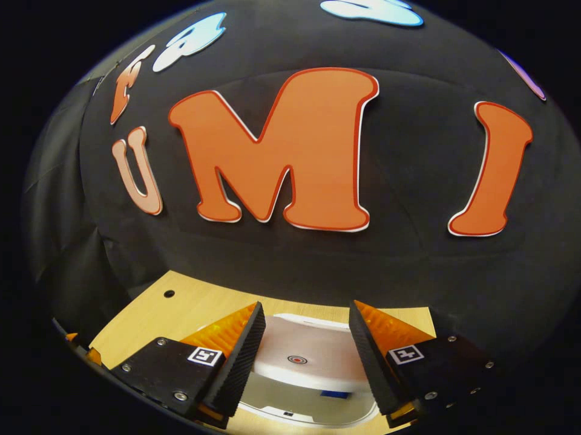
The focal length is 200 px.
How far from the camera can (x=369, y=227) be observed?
296 mm

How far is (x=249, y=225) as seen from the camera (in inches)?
14.47

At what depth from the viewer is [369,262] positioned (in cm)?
34.3

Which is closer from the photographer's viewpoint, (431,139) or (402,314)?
(431,139)

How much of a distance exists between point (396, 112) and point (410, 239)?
0.232 metres

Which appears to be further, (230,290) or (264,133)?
(230,290)

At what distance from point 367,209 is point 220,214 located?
272 millimetres

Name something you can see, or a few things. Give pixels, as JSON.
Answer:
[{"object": "garbage bin", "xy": [308, 408]}, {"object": "raised lid", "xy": [302, 357]}]

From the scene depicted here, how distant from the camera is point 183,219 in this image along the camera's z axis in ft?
1.420

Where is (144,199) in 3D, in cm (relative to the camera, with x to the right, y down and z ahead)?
(-42.9, -6.3, 44.9)

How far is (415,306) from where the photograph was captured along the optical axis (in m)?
0.411

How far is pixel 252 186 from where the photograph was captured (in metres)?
0.305

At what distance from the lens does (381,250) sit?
317mm

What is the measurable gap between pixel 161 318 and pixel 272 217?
590 mm

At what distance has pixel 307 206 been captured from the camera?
29.9 centimetres

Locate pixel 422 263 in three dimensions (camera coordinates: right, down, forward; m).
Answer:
(0.257, 0.102, 0.309)

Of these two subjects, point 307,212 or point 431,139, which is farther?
point 307,212

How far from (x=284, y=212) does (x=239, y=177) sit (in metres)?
0.099
